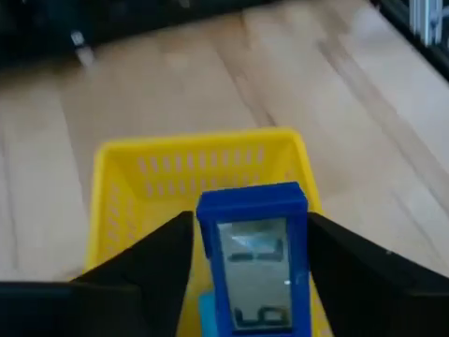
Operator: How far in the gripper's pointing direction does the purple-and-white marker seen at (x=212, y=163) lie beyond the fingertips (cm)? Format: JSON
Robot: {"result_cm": null}
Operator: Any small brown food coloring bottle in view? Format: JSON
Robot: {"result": false}
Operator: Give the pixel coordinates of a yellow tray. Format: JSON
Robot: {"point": [197, 164]}
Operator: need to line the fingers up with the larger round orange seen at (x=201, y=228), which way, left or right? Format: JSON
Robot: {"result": null}
